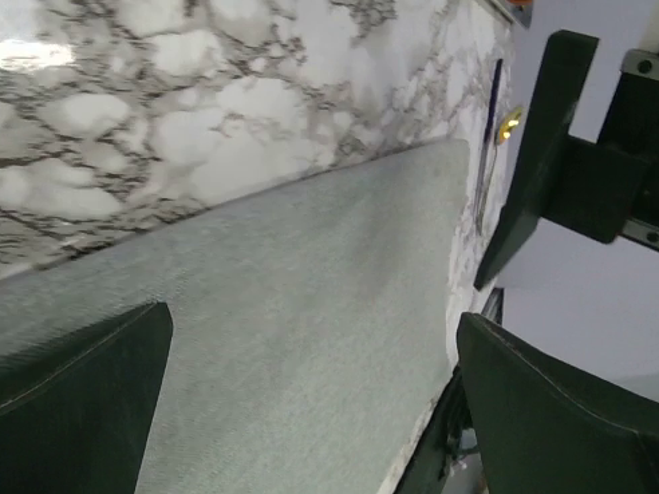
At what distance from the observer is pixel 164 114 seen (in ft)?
0.512

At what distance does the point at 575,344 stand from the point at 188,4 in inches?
36.46

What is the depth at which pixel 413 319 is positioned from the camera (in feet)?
1.429

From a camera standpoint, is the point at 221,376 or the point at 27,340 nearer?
the point at 27,340

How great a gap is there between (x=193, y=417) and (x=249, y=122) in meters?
0.109

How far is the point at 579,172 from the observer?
0.270 m

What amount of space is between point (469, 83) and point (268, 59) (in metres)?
0.375

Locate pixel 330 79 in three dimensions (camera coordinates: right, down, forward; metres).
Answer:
(0.000, -0.080, 0.251)

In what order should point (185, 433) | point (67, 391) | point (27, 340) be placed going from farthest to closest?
point (185, 433)
point (27, 340)
point (67, 391)

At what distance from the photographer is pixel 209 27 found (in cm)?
17.0

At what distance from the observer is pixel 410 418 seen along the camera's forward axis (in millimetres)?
468

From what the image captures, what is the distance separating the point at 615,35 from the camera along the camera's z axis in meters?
0.758

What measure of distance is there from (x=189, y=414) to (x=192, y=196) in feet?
0.250

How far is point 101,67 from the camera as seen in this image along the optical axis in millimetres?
134

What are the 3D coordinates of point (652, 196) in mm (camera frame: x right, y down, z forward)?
(164, -26, 263)

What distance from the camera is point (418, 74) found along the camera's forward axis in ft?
1.223

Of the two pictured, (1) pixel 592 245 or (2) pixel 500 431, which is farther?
(1) pixel 592 245

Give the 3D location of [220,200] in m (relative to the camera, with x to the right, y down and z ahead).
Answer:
(-0.038, -0.016, 0.185)

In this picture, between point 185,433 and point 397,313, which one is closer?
point 185,433

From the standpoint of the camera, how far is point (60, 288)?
5.13 inches

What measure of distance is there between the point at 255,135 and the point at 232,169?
1.9 cm

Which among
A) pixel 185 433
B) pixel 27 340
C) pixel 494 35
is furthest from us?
pixel 494 35

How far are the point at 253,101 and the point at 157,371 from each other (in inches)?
4.21
